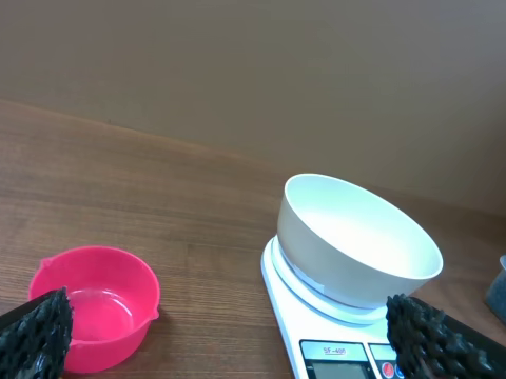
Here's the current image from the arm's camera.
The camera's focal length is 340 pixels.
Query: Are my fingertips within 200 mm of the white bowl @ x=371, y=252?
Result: no
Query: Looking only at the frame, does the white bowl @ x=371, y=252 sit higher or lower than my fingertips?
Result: higher
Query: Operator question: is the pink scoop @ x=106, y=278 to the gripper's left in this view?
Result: yes
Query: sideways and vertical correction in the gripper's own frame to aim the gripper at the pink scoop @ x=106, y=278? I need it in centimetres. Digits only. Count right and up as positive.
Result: (-11, -12)
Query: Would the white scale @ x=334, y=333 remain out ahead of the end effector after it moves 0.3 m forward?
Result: no
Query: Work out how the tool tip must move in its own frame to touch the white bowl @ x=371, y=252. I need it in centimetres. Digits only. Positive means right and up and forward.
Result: (16, -18, 27)
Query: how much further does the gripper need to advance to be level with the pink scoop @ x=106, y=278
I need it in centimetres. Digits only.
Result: 15
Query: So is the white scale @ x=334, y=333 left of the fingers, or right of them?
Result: right
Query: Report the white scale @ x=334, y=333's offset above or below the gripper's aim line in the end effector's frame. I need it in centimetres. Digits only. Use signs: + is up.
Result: -18
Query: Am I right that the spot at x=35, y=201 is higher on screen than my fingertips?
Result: yes
